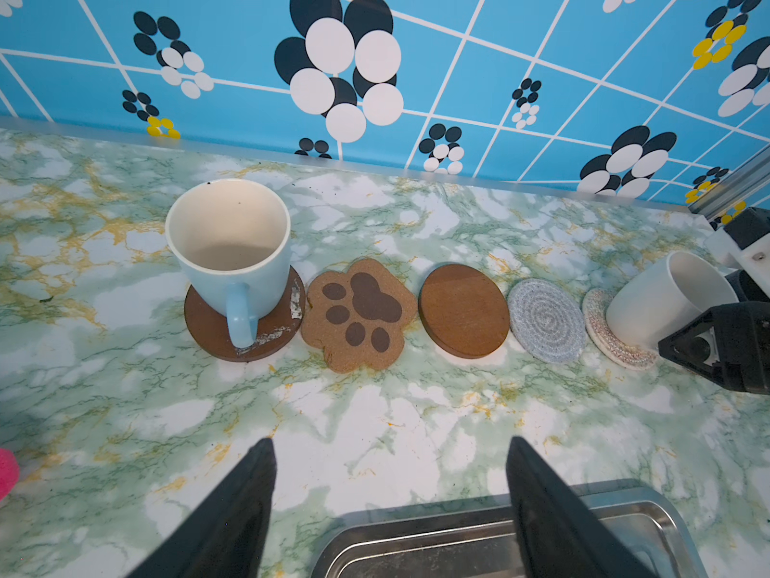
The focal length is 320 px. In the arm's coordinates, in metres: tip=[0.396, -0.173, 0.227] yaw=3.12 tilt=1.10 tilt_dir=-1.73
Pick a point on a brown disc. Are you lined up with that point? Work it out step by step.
Brown disc: at (461, 302)
Spot straight below the gripper: (319, 494)
Offset right in the image ≈ 0.144 m
Offset up in the image ≈ 0.179 m
Image right, in the arm's axes = (cos(yaw), sin(yaw)) = (cos(3.12), sin(3.12)) = (-1.000, 0.022)
Image up, in the arm's axes = (-sin(yaw), cos(yaw)) = (-0.022, -1.000)
Move = offset right × image right + offset up × image up = 0.144 × (-1.000, 0.022) + 0.179 × (-0.022, -1.000) = (-0.148, -0.176) m
Goal = tip + move = (0.396, -0.173) + (-0.148, -0.176) = (0.248, -0.349) m
Length of the move = √((-0.148)² + (-0.176)²) = 0.230 m
Lined up (within 0.02 m)? 0.230 ≥ 0.02, so no
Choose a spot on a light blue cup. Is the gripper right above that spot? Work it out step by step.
Light blue cup: at (226, 225)
Spot straight below the gripper: (319, 494)
Offset right in the image ≈ -0.108 m
Offset up in the image ≈ 0.180 m
Image right, in the arm's axes = (cos(yaw), sin(yaw)) = (cos(3.12), sin(3.12)) = (-1.000, 0.022)
Image up, in the arm's axes = (-sin(yaw), cos(yaw)) = (-0.022, -1.000)
Move = offset right × image right + offset up × image up = -0.108 × (-1.000, 0.022) + 0.180 × (-0.022, -1.000) = (0.104, -0.182) m
Goal = tip + move = (0.396, -0.173) + (0.104, -0.182) = (0.500, -0.355) m
Length of the move = √(0.104² + (-0.182)²) = 0.210 m
Lined up (within 0.02 m)? 0.210 ≥ 0.02, so no
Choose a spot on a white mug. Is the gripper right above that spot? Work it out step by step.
White mug: at (647, 297)
Spot straight below the gripper: (319, 494)
Offset right in the image ≈ 0.330 m
Offset up in the image ≈ 0.168 m
Image right, in the arm's axes = (cos(yaw), sin(yaw)) = (cos(3.12), sin(3.12)) = (-1.000, 0.022)
Image up, in the arm's axes = (-sin(yaw), cos(yaw)) = (-0.022, -1.000)
Move = offset right × image right + offset up × image up = 0.330 × (-1.000, 0.022) + 0.168 × (-0.022, -1.000) = (-0.334, -0.161) m
Goal = tip + move = (0.396, -0.173) + (-0.334, -0.161) = (0.062, -0.334) m
Length of the move = √((-0.334)² + (-0.161)²) = 0.371 m
Lined up (within 0.02 m)? 0.371 ≥ 0.02, so no
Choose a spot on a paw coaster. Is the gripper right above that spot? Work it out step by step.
Paw coaster: at (361, 311)
Spot straight below the gripper: (319, 494)
Offset right in the image ≈ 0.028 m
Offset up in the image ≈ 0.158 m
Image right, in the arm's axes = (cos(yaw), sin(yaw)) = (cos(3.12), sin(3.12)) = (-1.000, 0.022)
Image up, in the arm's axes = (-sin(yaw), cos(yaw)) = (-0.022, -1.000)
Move = offset right × image right + offset up × image up = 0.028 × (-1.000, 0.022) + 0.158 × (-0.022, -1.000) = (-0.031, -0.157) m
Goal = tip + move = (0.396, -0.173) + (-0.031, -0.157) = (0.365, -0.330) m
Length of the move = √((-0.031)² + (-0.157)²) = 0.160 m
Lined up (within 0.02 m)? 0.160 ≥ 0.02, so no
